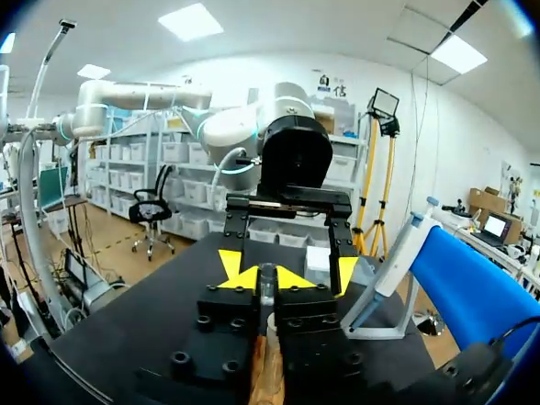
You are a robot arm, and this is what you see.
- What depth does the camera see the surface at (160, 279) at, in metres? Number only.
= 0.421
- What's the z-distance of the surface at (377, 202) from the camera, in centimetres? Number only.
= 210.2
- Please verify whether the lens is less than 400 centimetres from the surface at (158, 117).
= Yes
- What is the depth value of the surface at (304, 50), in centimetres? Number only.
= 195.5
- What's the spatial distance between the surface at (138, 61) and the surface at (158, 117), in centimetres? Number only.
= 140.6
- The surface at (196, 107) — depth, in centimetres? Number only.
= 58.9
